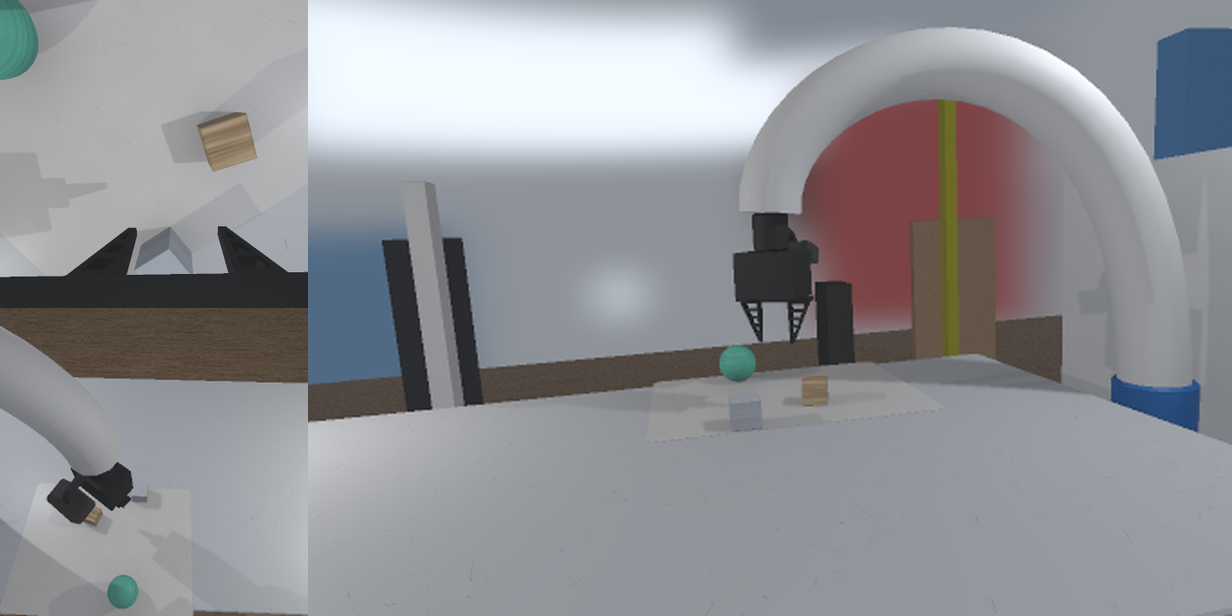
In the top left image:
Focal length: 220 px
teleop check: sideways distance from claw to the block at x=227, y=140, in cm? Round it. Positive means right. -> +3
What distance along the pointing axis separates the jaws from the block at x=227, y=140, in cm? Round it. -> 5
